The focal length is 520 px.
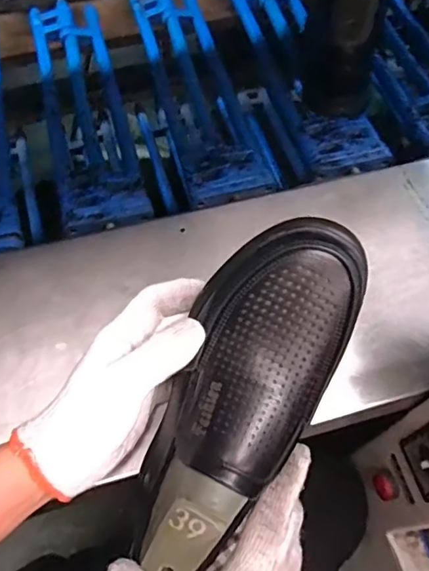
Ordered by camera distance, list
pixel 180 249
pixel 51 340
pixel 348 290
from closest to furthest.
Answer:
pixel 348 290, pixel 51 340, pixel 180 249

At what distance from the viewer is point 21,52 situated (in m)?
0.839

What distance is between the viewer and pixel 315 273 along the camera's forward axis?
30.4 centimetres

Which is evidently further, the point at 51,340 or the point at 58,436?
the point at 51,340

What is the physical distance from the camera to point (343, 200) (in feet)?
1.709

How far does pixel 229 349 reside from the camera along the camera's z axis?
1.035ft

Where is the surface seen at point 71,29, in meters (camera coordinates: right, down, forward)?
(-0.190, -0.342, 0.684)

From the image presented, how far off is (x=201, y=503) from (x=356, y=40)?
487 mm

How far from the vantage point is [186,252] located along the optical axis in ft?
1.640

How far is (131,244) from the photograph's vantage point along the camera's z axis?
49.9 centimetres

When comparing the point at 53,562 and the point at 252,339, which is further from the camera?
the point at 53,562

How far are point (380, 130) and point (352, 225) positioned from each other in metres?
0.176

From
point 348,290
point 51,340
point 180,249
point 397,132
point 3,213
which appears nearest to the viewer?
point 348,290

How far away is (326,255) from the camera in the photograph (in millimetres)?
305

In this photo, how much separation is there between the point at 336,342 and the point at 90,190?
35.0 centimetres

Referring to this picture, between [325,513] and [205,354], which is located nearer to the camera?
[205,354]

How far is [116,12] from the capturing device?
778mm

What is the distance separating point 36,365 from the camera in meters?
0.448

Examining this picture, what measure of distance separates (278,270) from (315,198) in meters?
0.241

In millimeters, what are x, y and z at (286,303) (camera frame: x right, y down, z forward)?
(42, 10, 308)

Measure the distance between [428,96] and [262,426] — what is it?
51.4cm

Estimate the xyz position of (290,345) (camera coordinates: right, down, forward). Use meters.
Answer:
(0.044, 0.035, 0.309)

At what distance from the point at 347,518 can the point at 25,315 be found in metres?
0.425
